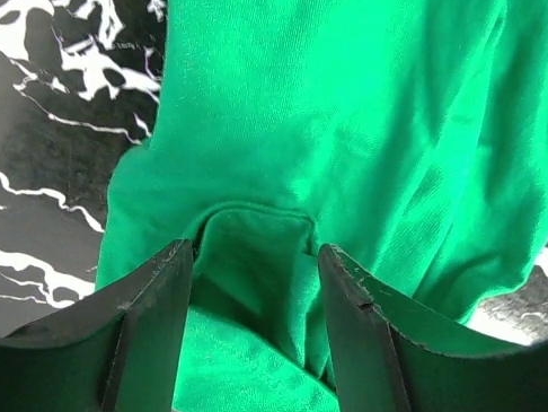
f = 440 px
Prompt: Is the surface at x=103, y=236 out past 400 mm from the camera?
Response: No

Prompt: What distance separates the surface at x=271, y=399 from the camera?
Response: 203 mm

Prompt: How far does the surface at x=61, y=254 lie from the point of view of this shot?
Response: 200 mm

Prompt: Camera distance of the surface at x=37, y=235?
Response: 195 mm

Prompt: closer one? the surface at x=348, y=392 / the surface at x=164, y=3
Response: The surface at x=348, y=392

